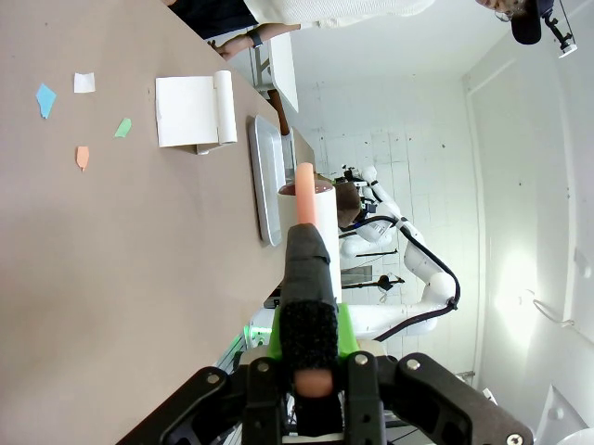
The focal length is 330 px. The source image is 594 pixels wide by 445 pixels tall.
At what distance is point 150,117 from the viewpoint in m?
0.40

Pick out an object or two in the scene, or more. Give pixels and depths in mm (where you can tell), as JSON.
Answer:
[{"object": "roller", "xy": [311, 209]}, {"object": "table", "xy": [112, 260], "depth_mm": 319}, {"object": "scraps", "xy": [45, 97], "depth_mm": 217}]

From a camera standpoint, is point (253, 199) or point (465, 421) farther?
point (253, 199)

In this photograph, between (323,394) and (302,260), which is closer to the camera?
(323,394)

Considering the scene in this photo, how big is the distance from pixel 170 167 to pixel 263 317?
78.7 centimetres

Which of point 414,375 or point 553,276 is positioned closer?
point 414,375

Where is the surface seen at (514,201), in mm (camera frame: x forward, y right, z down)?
(2699, 1975, -356)

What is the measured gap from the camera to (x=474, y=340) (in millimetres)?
3884

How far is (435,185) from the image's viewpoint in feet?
12.55

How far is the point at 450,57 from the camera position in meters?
3.04

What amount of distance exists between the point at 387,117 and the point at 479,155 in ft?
4.00

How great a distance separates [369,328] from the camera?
106.3 centimetres

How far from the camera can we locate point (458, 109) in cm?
361.9

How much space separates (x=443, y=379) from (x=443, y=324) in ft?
14.45

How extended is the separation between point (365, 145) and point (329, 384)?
4172 mm

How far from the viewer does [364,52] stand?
316.5 cm

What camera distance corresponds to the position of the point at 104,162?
309mm

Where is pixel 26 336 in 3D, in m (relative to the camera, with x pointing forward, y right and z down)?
(0.194, -0.220, 0.077)
